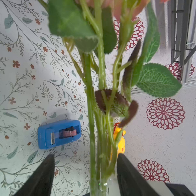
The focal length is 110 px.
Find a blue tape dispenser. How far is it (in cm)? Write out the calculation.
Location: (58, 134)
Opposite edges: (37, 139), (80, 127)
Apparent span = √((80 - 37)² + (139 - 127)²) = 45 px
Physical span ≈ 11.7 cm
Distance = focal length × physical span / apparent span = 110 × 11.7 / 45 = 28.6 cm
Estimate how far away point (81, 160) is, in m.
0.374
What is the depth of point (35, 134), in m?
0.258
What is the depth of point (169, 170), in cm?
58.3
